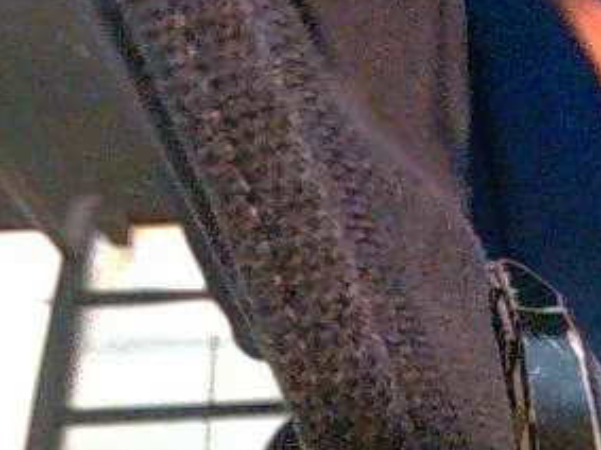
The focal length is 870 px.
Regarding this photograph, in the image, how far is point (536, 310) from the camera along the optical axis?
0.291ft

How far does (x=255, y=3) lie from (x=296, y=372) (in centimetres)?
2.5

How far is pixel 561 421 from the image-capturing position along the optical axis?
0.07m

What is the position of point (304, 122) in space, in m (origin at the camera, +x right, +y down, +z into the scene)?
(0.000, -0.007, 0.061)

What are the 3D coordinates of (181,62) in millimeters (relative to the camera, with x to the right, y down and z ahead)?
(-8, -11, 60)

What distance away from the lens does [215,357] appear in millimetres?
865

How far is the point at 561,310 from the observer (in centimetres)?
8.9

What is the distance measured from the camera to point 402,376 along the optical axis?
2.39 inches

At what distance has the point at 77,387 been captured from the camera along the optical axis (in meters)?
0.86

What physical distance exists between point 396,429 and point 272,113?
2.3 centimetres

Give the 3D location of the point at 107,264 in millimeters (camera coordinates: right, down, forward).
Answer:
(-195, 40, 929)

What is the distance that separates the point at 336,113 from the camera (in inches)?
2.52

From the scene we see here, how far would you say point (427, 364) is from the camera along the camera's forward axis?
63 millimetres

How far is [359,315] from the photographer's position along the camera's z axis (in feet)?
0.20
